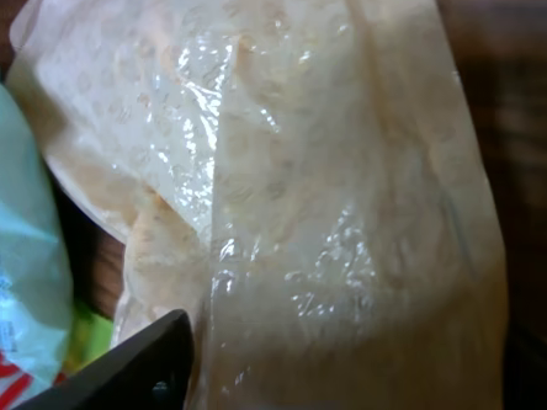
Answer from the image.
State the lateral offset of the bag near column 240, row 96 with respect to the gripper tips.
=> Left: 20 mm
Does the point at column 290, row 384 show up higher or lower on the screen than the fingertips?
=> Lower
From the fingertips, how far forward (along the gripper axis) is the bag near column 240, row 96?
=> Approximately 13 mm
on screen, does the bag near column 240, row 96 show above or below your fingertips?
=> Above
